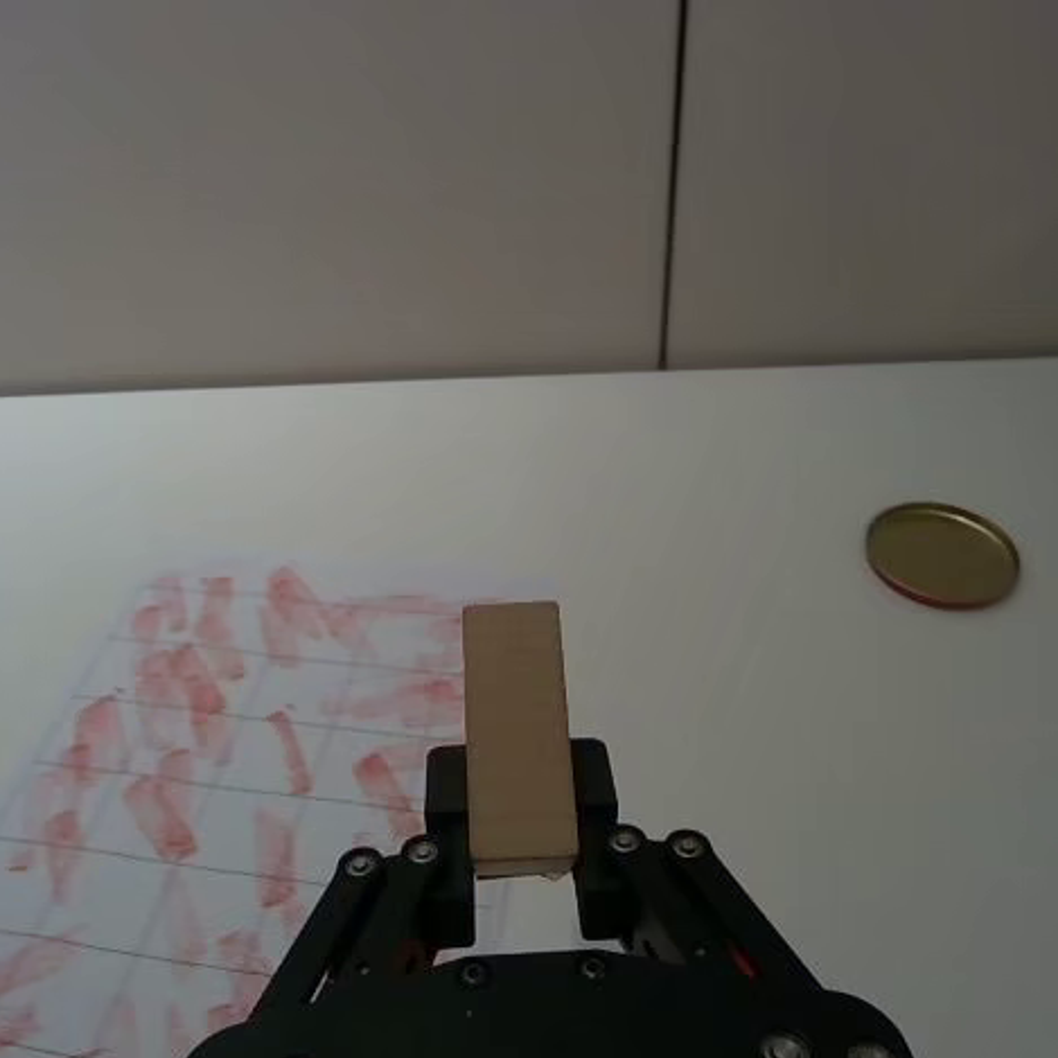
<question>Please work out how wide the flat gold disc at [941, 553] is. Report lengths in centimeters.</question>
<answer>About 6.4 cm.</answer>
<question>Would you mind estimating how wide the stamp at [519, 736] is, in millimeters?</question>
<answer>Approximately 19 mm.</answer>
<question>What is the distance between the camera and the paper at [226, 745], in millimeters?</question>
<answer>That's 355 mm.</answer>
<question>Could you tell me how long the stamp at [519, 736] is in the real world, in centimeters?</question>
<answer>My estimate is 4.9 cm.</answer>
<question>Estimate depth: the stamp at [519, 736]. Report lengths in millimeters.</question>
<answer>159 mm.</answer>
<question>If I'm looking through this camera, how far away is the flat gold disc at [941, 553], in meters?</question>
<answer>0.397 m, roughly.</answer>
